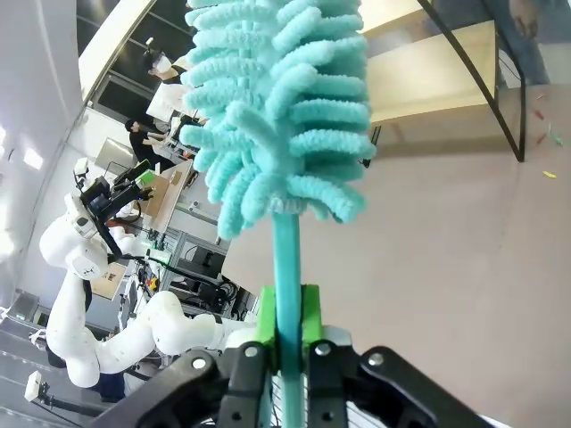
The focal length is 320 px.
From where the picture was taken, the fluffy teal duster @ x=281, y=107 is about 90 millimeters away.
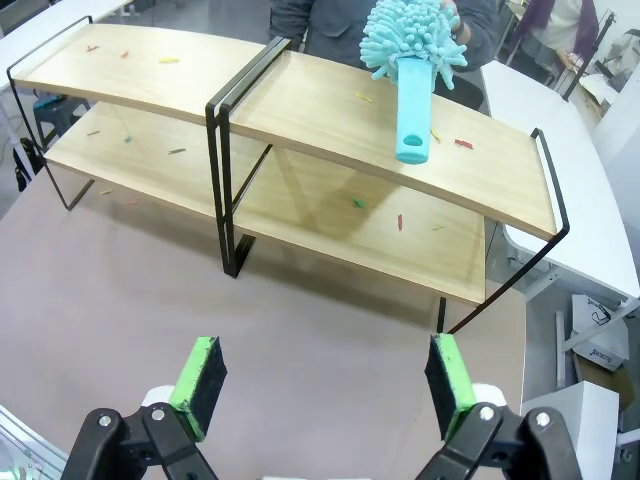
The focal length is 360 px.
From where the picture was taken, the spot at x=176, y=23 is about 2838 millimeters away.
